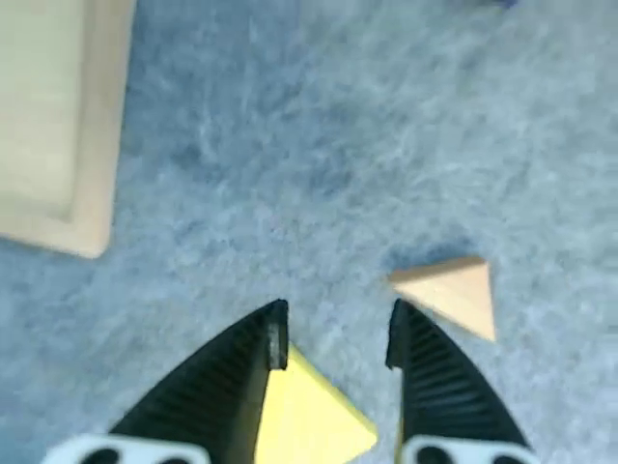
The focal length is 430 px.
depth to the pale wooden triangle at (x=454, y=294) (centimetres) = 15.7
distance from camera to the yellow triangle at (x=310, y=420) (centimetres) = 17.8
distance from camera to point (x=585, y=72) (centimetres) = 14.1
depth reading for point (x=395, y=421) (centimetres) = 18.7
camera range to point (x=287, y=152) (centimetres) = 14.6
Euclidean distance the yellow triangle at (x=310, y=420) to point (x=91, y=207) (centimetres) = 11.6
